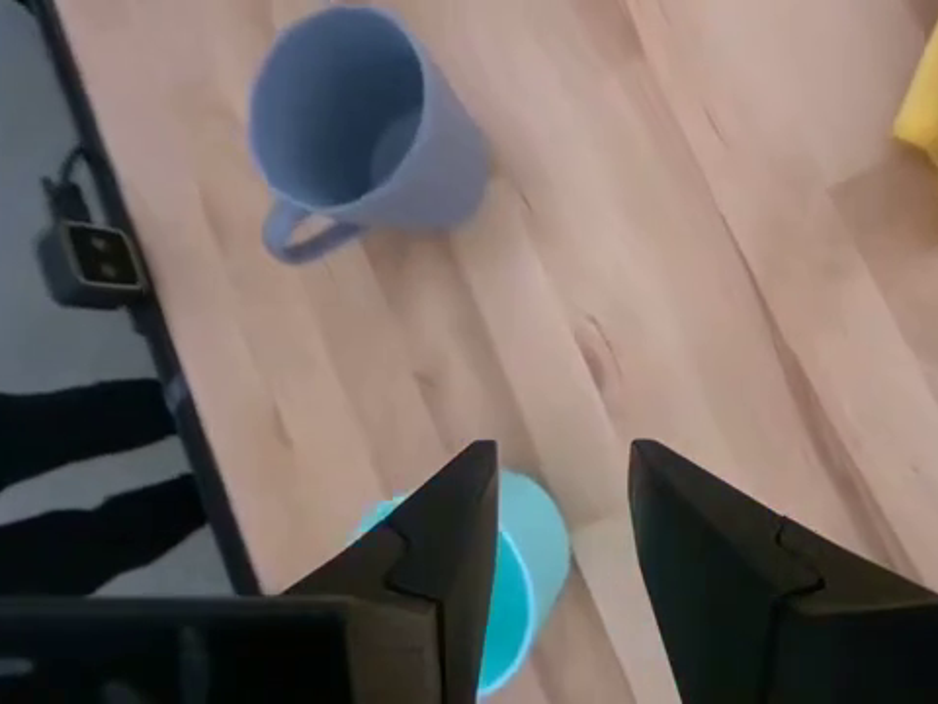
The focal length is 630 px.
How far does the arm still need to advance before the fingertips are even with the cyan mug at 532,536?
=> ~5.0in.
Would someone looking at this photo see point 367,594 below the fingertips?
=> Yes.
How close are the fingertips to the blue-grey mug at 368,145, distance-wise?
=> ~11.3in.
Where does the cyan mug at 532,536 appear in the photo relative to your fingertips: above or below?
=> Below.
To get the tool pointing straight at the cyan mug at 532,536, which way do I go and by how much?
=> Left: 0.1in / down: 4.3in.
